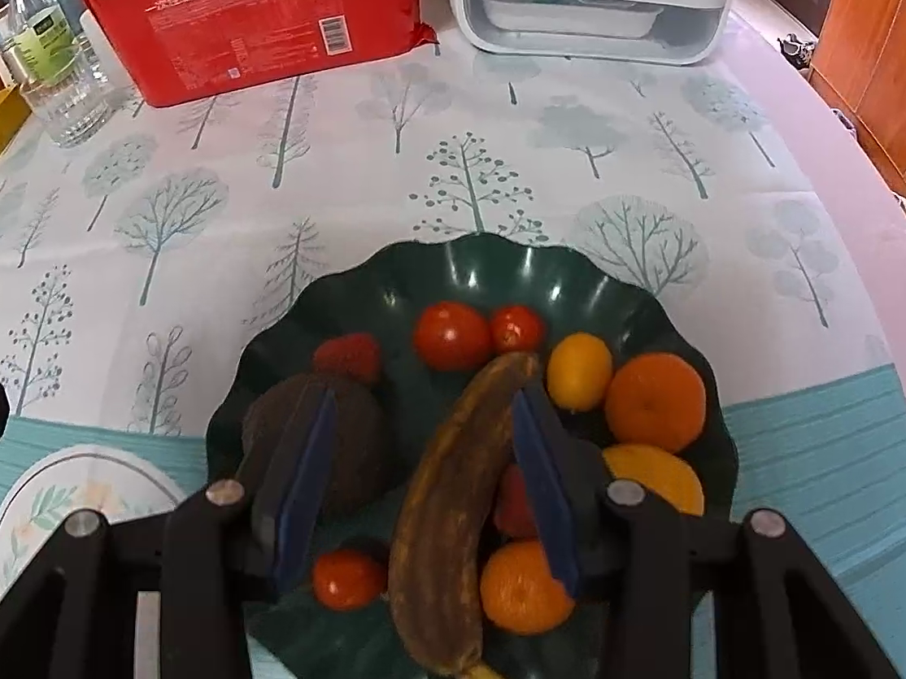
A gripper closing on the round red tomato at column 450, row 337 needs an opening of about 4 cm.
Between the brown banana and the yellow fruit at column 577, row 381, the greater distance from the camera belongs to the yellow fruit.
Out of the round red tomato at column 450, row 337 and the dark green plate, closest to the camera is the dark green plate.
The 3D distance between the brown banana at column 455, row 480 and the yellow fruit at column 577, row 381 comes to 7 cm.
